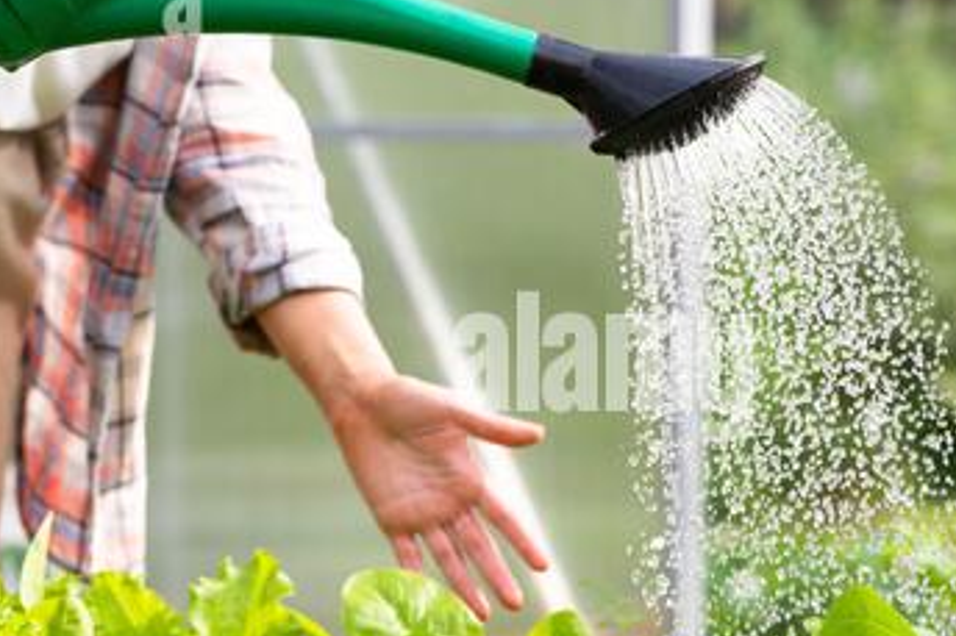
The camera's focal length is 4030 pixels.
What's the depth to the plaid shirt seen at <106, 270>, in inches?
Approximately 115.3 in.
